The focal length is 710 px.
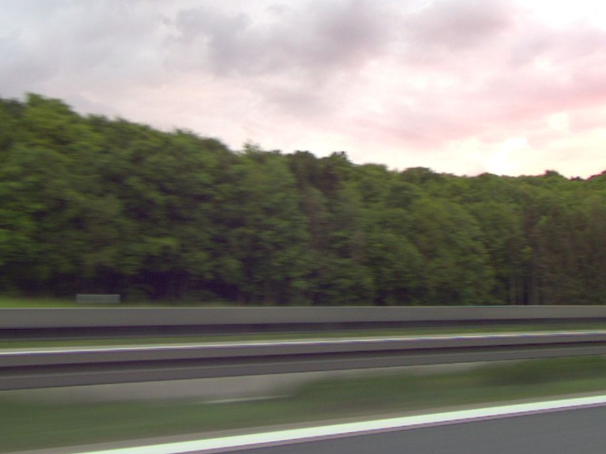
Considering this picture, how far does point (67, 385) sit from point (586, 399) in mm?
6630

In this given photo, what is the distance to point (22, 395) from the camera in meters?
7.17

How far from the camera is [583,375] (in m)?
12.1

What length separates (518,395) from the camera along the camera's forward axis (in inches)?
375

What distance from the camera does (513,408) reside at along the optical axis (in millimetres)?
8521

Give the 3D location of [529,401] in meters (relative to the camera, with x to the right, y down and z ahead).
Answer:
(2.78, 2.10, 9.04)

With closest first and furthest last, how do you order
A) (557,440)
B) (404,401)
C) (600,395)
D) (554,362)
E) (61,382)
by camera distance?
1. (61,382)
2. (557,440)
3. (404,401)
4. (600,395)
5. (554,362)

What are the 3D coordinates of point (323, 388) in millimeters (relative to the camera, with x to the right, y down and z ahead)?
(279, 2245, 10203)

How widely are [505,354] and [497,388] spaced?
583mm

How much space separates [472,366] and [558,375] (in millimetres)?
1284

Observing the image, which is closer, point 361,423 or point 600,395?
point 361,423

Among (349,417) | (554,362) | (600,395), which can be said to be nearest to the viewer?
(349,417)

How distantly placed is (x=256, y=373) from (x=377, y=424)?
4.52 feet

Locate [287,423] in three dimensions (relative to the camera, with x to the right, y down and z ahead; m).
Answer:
(-0.17, 1.97, 7.32)

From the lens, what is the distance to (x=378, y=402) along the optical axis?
29.8 ft

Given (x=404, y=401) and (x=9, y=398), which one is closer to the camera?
(x=9, y=398)

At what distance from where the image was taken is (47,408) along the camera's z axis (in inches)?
273

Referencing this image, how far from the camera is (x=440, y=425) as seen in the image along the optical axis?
7413 mm

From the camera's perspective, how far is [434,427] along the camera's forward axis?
7322 millimetres

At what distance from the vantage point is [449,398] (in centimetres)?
920

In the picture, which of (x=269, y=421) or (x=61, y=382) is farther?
(x=269, y=421)

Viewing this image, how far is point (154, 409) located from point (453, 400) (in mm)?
3744

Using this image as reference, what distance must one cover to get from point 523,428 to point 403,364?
5.82 ft
